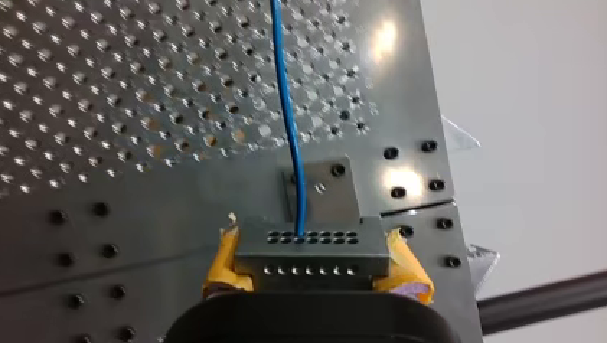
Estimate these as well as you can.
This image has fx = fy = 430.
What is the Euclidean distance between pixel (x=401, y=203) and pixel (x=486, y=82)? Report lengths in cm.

~13.1 centimeters

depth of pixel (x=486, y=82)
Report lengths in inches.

~14.3 inches

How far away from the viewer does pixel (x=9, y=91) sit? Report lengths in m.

~0.307 meters

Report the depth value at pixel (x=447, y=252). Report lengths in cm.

~32.5 centimeters

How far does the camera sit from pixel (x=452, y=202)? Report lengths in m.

~0.328 meters

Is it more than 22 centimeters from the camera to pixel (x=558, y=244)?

yes

